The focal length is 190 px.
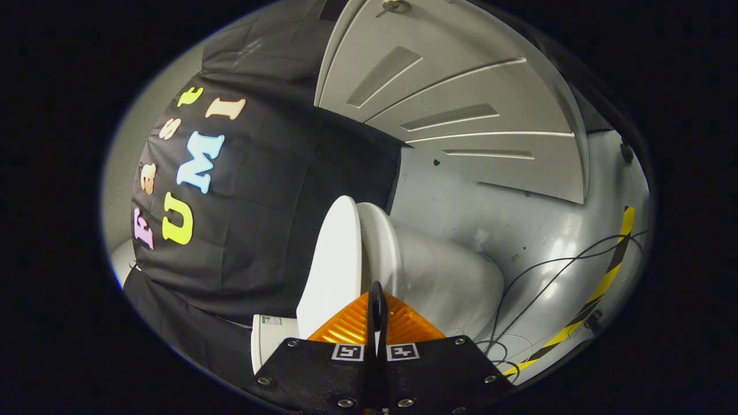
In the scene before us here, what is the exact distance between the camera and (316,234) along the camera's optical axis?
1.010m

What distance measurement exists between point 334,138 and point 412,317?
1127 mm

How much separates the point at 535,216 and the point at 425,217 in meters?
0.469

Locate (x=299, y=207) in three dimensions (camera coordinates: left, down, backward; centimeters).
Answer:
(42.1, -4.8, -95.9)

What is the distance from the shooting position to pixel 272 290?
2.913 ft

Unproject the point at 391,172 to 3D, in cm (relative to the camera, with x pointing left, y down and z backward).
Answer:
(-9.0, -32.4, -121.4)

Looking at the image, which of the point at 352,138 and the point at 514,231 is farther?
the point at 352,138

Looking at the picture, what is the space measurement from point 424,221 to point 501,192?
0.371 m

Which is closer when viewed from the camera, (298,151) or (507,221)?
(507,221)

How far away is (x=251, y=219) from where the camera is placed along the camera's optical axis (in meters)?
0.843

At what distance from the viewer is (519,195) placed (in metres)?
0.437

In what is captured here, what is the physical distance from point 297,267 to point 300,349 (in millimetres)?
1025

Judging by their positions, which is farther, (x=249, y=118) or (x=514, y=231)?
(x=249, y=118)

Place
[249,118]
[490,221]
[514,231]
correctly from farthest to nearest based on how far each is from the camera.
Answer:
[249,118] → [490,221] → [514,231]

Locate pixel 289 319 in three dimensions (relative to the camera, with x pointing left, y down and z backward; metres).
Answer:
(0.284, 0.384, -0.472)

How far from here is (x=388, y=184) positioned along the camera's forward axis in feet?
3.959

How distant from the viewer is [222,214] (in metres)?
0.766

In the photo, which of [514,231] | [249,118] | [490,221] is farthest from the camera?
[249,118]

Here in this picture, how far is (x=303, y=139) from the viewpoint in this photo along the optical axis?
3.075ft

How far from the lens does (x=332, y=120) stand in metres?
0.999

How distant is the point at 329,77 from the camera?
0.653 ft

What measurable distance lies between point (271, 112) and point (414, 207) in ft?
3.404

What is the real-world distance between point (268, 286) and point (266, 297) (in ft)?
0.290
